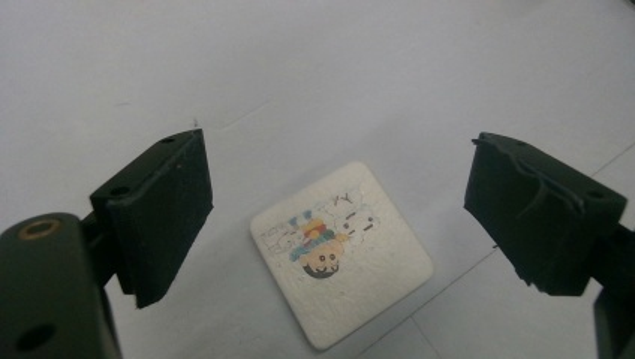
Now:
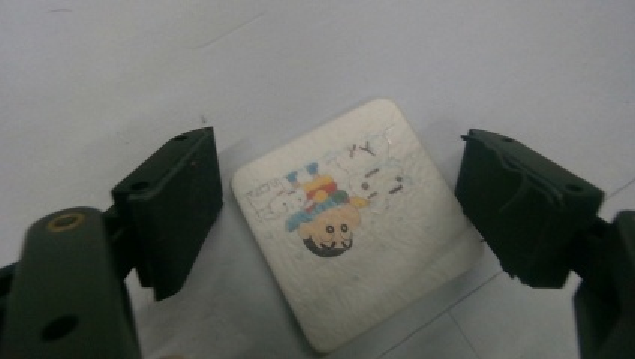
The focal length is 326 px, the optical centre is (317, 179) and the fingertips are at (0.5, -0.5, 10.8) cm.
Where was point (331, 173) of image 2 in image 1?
[321, 217]
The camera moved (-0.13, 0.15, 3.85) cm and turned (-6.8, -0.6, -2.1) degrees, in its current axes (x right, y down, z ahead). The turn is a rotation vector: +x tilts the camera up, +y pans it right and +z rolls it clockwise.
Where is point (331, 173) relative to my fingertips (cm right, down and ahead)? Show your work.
Match in image 1: (321, 217)
Lens distortion: small
Corrected for the turn = (321, 217) rotated by (6.8, 0.6, 2.1) degrees = (324, 178)
Disparity in x = 324 - 331 = -7 px, too small to triangulate
Estimated depth ≈ 9.5 cm
Right of the camera = (x - centre x) · depth / focal length = (331 - 317) · 9.5 / 326 = 0.4 cm
Down from the camera = (y - centre y) · depth / focal length = (173 - 179) · 9.5 / 326 = -0.2 cm
Offset = (right, down, depth) - fingertips = (0.4, -0.2, 9.5) - (0.5, -0.5, 10.8) = (-0.1, 0.3, -1.3) cm
Between the fingers? yes
